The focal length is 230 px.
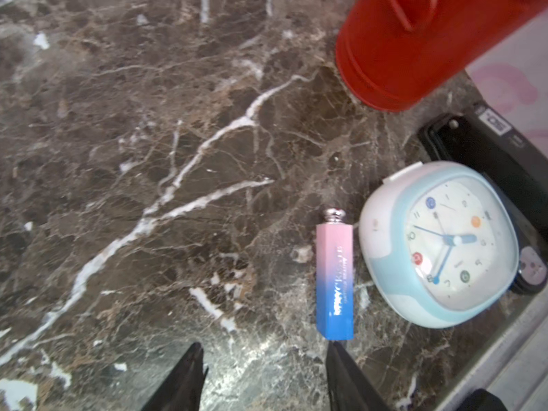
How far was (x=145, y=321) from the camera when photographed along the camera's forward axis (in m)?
0.15

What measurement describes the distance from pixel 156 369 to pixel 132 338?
2.4cm

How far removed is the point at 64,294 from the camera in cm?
13.9

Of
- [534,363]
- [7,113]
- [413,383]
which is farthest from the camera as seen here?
[534,363]

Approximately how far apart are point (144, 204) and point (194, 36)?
0.13 metres

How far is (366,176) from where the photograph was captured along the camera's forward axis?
0.19 m

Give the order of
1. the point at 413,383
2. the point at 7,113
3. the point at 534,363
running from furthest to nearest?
the point at 534,363
the point at 413,383
the point at 7,113

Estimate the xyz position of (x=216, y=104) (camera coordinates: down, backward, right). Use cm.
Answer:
(-7.1, -17.3, -4.4)

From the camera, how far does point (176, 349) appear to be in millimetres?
147

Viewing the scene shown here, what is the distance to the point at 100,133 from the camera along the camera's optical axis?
0.506ft

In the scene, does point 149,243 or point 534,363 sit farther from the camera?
point 534,363

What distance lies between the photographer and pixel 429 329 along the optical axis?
0.18m

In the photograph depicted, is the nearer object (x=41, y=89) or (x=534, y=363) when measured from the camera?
(x=41, y=89)

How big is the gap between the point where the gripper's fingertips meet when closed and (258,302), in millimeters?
67

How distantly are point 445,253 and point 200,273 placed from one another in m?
0.16

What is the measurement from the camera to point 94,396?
135 millimetres

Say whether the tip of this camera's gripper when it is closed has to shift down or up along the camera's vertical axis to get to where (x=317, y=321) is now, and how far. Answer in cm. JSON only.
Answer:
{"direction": "down", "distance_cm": 2.5}

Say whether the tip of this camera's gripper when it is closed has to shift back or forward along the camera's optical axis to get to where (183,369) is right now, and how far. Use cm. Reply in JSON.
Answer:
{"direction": "back", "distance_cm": 2.7}

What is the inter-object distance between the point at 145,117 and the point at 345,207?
16.0 cm

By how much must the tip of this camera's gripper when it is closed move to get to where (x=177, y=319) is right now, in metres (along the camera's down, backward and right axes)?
(0.019, -0.054, -0.060)

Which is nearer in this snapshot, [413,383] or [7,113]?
[7,113]

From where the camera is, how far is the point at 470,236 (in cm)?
16.4

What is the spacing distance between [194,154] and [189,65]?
0.214 feet

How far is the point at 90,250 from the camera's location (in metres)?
0.14

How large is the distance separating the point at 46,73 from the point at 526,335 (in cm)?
41.3

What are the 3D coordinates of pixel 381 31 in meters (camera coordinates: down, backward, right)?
(-0.103, -0.149, 0.068)

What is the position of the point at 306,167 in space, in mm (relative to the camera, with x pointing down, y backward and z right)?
(-27, -180, 24)
